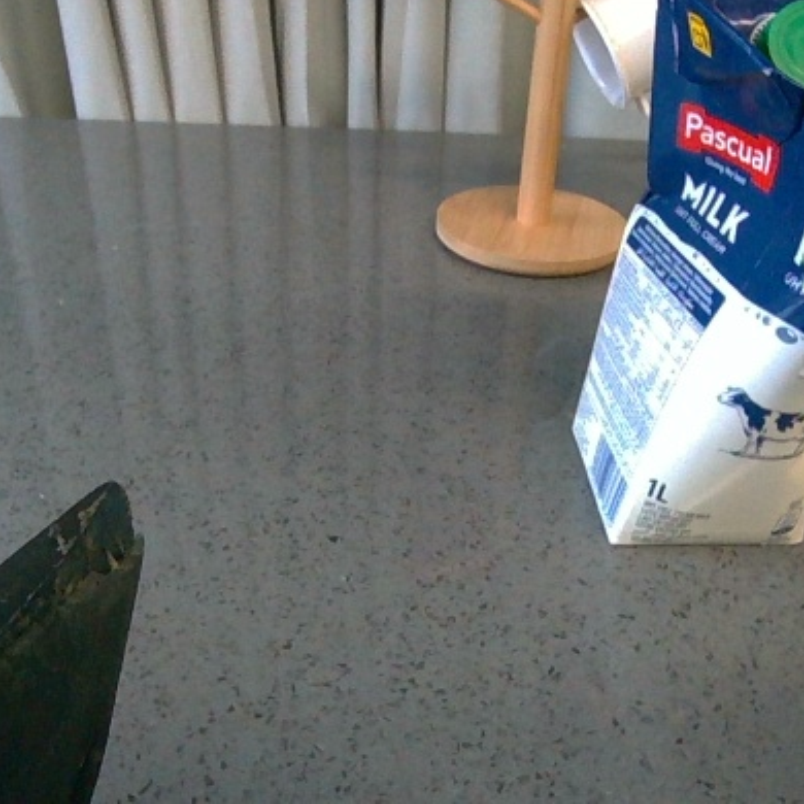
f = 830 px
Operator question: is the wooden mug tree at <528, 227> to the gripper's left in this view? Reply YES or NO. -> NO
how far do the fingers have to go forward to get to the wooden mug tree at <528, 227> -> about 41 cm
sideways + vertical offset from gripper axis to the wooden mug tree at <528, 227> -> right: 8 cm, down: 14 cm
